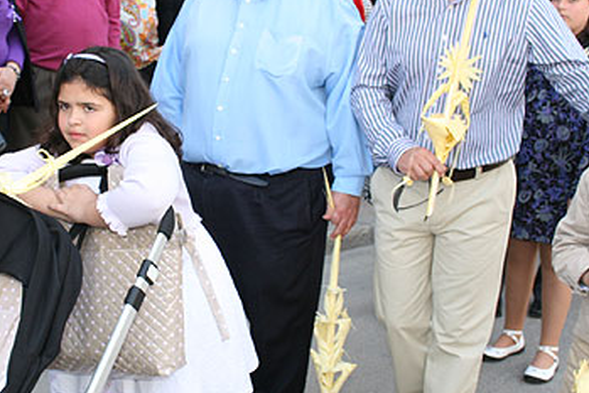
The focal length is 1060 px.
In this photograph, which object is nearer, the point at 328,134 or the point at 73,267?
the point at 73,267

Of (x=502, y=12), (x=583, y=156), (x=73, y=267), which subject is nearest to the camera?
(x=73, y=267)

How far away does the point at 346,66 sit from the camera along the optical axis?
13.6 ft

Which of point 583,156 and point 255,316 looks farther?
point 583,156

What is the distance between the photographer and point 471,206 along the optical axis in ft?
13.0

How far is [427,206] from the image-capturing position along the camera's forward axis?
3.95 m

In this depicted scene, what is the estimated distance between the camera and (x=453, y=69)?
376cm

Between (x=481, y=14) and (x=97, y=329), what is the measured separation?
1.82m

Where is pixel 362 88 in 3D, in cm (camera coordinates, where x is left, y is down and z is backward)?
(-26, -41, -404)

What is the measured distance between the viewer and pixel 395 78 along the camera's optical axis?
4051 mm

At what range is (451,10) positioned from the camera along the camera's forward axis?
394 centimetres

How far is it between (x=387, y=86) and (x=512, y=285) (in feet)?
6.42

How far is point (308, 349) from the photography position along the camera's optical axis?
438 centimetres

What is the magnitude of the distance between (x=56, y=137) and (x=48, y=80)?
318 centimetres

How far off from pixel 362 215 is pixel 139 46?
7.25ft

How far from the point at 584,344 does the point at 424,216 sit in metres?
0.77

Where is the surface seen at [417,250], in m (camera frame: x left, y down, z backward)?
(-0.47, 0.20, -4.05)

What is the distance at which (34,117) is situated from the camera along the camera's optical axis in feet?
20.9

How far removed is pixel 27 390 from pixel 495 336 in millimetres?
3668

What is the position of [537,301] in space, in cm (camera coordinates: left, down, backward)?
(-149, 64, -660)

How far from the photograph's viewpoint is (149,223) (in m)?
3.21

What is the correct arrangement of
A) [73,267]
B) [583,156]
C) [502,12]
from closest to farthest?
1. [73,267]
2. [502,12]
3. [583,156]
